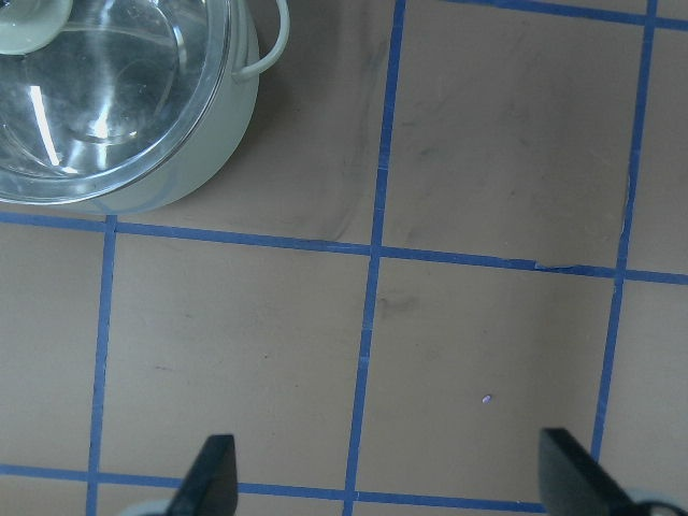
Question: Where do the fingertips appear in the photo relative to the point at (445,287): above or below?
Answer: The fingertips appear below the point at (445,287) in the photo.

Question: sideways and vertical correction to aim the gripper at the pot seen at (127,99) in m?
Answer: 0.191 meters left and 0.164 meters up to line up with the pot.

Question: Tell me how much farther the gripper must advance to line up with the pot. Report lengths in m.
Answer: Around 0.259 meters to go.

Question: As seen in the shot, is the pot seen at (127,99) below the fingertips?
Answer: No.

